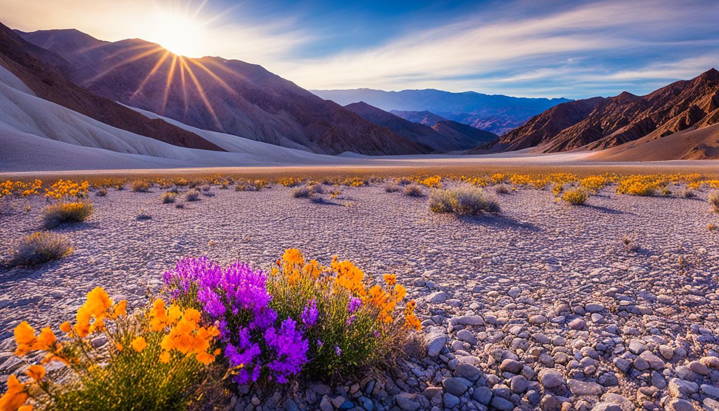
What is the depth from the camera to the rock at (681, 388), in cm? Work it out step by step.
Edges: (668, 383), (698, 391)
Physical span across the line of sight ≈ 24.2 cm
Apparent span = √((698 - 668)² + (391 - 383)²) = 31 px
Focal length ≈ 360 px
Depth = focal length × physical span / apparent span = 360 × 24.2 / 31 = 281.0 cm
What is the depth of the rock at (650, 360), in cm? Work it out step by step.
Edges: (643, 351), (661, 369)
Physical span across the line of sight ≈ 22.2 cm
Apparent span = √((661 - 643)² + (369 - 351)²) = 25 px
Depth = focal length × physical span / apparent span = 360 × 22.2 / 25 = 319.7 cm
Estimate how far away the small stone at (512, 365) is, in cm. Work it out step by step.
Edges: (500, 364), (522, 368)
Physical span across the line of sight ≈ 20.1 cm
Apparent span = √((522 - 500)² + (368 - 364)²) = 22 px
Depth = focal length × physical span / apparent span = 360 × 20.1 / 22 = 328.9 cm
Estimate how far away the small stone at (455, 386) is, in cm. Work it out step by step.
Edges: (442, 385), (471, 385)
Physical span across the line of sight ≈ 23.9 cm
Apparent span = 471 - 442 = 29 px
Depth = focal length × physical span / apparent span = 360 × 23.9 / 29 = 296.7 cm
